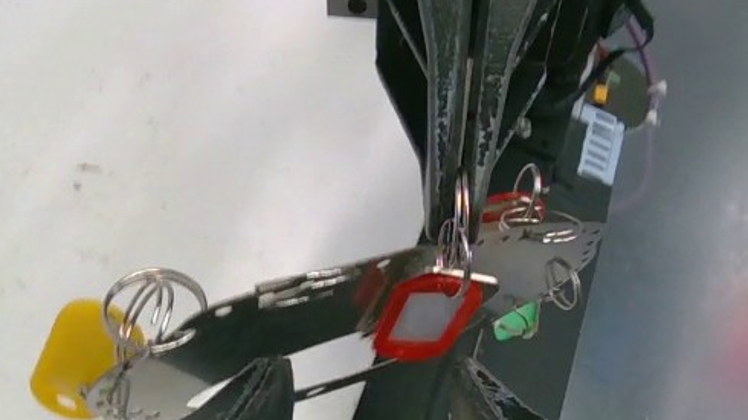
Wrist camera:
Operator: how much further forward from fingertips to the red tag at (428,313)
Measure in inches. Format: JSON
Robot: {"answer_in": 0.6}
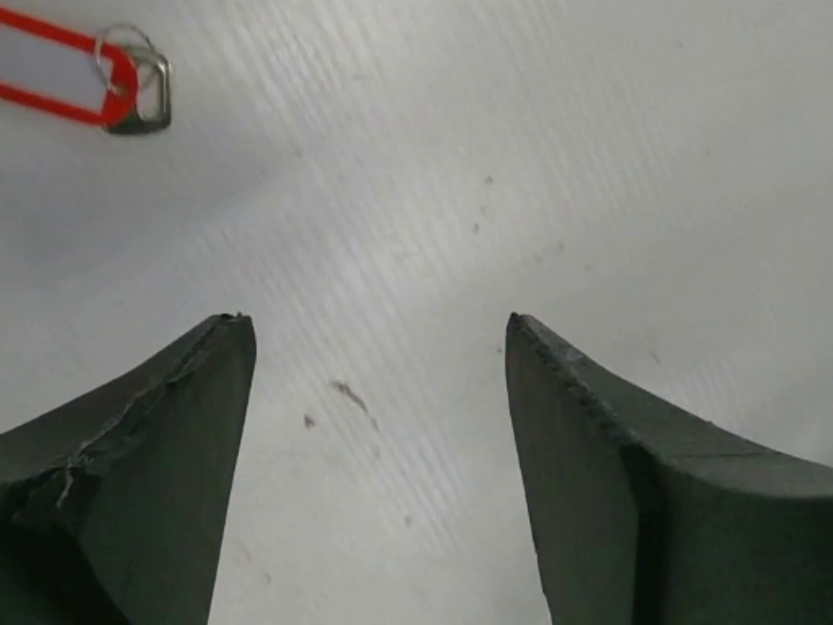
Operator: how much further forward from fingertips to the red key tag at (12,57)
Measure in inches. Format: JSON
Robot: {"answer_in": 2.8}
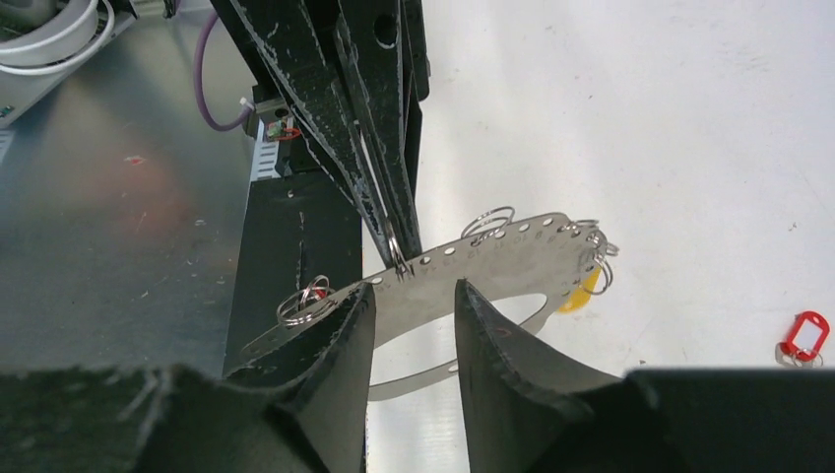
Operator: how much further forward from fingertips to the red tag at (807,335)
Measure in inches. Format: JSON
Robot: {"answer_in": 3.0}
